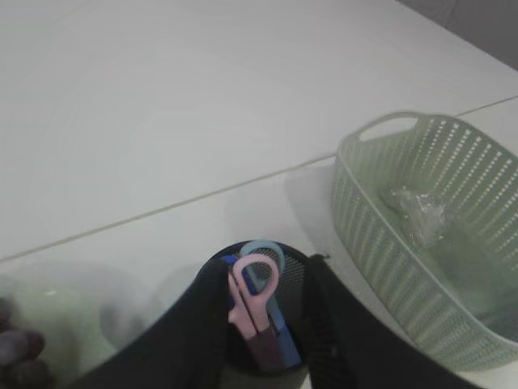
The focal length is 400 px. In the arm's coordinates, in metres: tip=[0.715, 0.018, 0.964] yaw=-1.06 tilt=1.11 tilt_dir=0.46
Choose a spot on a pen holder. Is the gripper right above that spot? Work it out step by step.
Pen holder: at (241, 373)
Spot straight below the gripper: (243, 387)
Offset right in the image ~ -0.001 m
Offset up in the image ~ 0.006 m
Image right, in the arm's axes = (cos(yaw), sin(yaw)) = (cos(-1.06), sin(-1.06)) = (0.489, -0.872)
Image up, in the arm's axes = (-sin(yaw), cos(yaw)) = (0.872, 0.489)
Move = offset right * image right + offset up * image up = -0.001 * (0.489, -0.872) + 0.006 * (0.872, 0.489) = (0.005, 0.004) m
Goal = tip + move = (0.715, 0.018) + (0.005, 0.004) = (0.720, 0.022) m
Distance to move = sqrt(0.005**2 + 0.004**2) = 0.006 m
Lined up (within 0.02 m)? 0.006 < 0.02, so yes
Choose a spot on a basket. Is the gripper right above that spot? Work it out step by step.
Basket: at (456, 307)
Spot straight below the gripper: (243, 387)
Offset right in the image ~ 0.129 m
Offset up in the image ~ 0.053 m
Image right, in the arm's axes = (cos(yaw), sin(yaw)) = (cos(-1.06), sin(-1.06)) = (0.489, -0.872)
Image up, in the arm's axes = (-sin(yaw), cos(yaw)) = (0.872, 0.489)
Move = offset right * image right + offset up * image up = 0.129 * (0.489, -0.872) + 0.053 * (0.872, 0.489) = (0.109, -0.087) m
Goal = tip + move = (0.715, 0.018) + (0.109, -0.087) = (0.824, -0.069) m
Distance to move = sqrt(0.109**2 + (-0.087)**2) = 0.139 m
Lined up (within 0.02 m)? 0.139 >= 0.02, so no
